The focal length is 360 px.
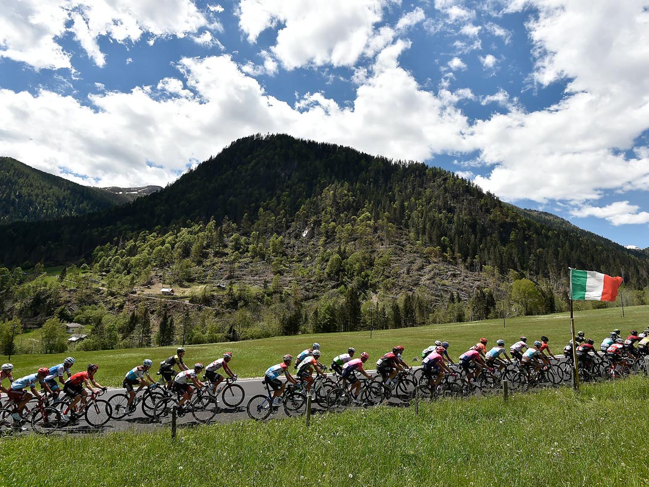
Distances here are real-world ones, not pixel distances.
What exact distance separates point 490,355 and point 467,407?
4.14 meters

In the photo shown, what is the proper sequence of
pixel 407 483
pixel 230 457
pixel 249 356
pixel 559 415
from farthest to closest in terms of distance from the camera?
1. pixel 249 356
2. pixel 559 415
3. pixel 230 457
4. pixel 407 483

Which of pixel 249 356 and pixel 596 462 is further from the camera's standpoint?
pixel 249 356

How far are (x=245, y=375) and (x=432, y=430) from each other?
53.6 ft

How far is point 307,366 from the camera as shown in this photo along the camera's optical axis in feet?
48.3

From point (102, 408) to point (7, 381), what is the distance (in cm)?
2327

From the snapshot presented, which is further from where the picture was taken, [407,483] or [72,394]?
[72,394]

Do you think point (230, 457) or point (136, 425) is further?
point (136, 425)

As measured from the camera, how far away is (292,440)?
1072 cm

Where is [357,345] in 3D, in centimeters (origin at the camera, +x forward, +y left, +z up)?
(4537, -424, -1303)

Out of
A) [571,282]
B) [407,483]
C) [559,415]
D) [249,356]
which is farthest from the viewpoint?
[249,356]

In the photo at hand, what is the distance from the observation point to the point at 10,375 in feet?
49.6

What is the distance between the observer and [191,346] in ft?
179

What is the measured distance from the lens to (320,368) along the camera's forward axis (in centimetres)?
1492

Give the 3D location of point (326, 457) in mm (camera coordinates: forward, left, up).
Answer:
(9363, -60, -5619)

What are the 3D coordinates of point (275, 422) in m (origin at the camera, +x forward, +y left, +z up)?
(12.41, 1.69, -6.22)

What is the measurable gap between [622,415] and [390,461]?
805cm

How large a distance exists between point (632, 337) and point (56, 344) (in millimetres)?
95720

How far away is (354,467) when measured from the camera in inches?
345

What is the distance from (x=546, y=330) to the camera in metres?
52.5

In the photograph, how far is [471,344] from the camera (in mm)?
39929

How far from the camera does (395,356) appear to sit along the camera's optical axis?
631 inches

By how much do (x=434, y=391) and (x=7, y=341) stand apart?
314ft
